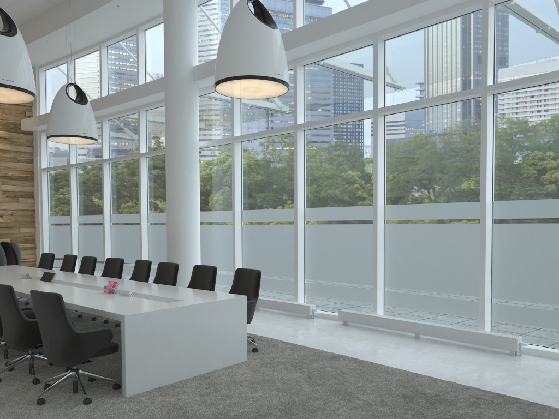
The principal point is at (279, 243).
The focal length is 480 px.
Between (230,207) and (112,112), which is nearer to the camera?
(230,207)

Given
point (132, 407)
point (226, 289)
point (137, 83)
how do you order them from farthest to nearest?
point (137, 83) → point (226, 289) → point (132, 407)

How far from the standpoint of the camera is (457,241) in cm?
639

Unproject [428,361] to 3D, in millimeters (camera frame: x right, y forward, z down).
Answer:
(1653, 5361, 1312)

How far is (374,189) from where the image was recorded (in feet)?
23.3

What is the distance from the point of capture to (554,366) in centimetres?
515

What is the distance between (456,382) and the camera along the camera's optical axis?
4657 mm

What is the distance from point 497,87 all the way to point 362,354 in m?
3.57

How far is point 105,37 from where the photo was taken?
39.2 ft

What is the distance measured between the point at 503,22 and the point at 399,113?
1677 mm

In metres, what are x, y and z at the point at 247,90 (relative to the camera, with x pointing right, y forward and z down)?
(-0.37, 5.65, -1.78)

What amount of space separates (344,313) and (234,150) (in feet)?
12.8

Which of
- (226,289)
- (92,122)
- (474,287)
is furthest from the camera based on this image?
(226,289)

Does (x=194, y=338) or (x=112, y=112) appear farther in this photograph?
(x=112, y=112)

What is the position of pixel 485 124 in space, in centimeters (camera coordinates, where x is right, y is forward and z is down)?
(251, 592, -145)

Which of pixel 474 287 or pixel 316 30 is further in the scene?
pixel 316 30

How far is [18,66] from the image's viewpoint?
5591 millimetres

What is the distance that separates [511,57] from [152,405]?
219 inches

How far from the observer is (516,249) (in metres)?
5.85

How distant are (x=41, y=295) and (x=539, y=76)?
561 centimetres

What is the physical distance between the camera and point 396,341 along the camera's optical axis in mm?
6288

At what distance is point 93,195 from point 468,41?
10066 mm

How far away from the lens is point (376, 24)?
6.72m
